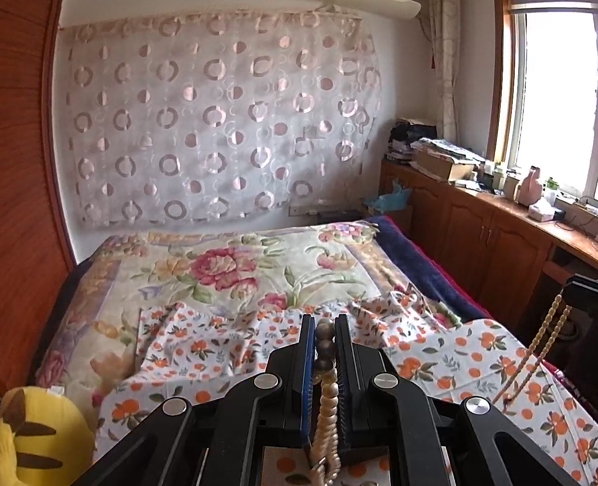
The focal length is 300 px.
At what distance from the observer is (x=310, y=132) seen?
6.590ft

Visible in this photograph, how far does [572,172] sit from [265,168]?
2040 mm

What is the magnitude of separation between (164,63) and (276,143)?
0.98m

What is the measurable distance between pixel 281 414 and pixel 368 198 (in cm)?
235.3

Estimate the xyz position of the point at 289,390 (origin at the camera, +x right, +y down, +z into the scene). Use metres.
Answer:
(-0.004, 0.043, 0.078)

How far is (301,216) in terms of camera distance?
227.1 centimetres

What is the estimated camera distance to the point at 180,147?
180.4 cm

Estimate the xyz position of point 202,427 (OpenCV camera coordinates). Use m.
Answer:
(-0.027, 0.049, 0.066)

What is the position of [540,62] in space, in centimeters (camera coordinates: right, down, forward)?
(149.4, -117.8, 113.8)

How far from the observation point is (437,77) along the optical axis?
1.79 metres

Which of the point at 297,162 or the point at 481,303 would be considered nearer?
the point at 481,303

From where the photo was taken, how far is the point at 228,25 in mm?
1530

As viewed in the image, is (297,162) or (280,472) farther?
(297,162)

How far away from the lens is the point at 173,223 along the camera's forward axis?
2.00 metres

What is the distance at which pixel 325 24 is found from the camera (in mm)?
1670

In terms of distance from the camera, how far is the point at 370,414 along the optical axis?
6.6 centimetres

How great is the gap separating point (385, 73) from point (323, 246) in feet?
5.13

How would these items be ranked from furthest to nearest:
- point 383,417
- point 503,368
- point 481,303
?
1. point 481,303
2. point 503,368
3. point 383,417

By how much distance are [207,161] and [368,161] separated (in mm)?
1213

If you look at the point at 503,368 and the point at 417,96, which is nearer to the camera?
the point at 503,368

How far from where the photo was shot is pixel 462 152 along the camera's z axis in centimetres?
157.8

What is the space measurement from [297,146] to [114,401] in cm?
196.4

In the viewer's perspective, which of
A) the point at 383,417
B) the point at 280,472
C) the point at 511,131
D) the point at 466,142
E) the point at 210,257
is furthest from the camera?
the point at 466,142
